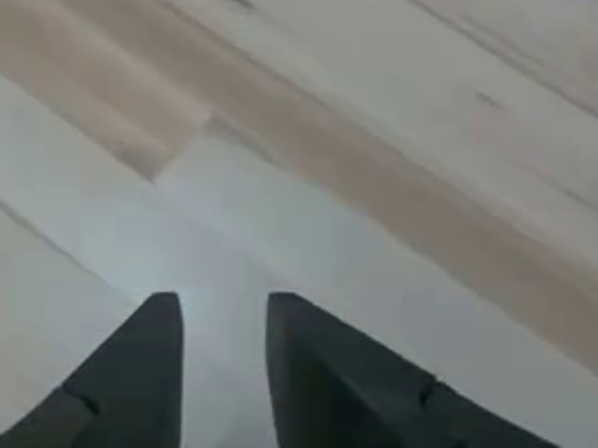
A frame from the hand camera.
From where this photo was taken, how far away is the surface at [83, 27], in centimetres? ~30.8 centimetres
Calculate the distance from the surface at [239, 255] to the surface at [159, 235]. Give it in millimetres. ~32 millimetres
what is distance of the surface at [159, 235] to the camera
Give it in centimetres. ~27.8 centimetres
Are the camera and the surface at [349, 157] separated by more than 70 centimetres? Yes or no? No
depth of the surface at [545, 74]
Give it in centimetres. ~35.8 centimetres
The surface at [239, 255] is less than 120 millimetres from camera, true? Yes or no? No
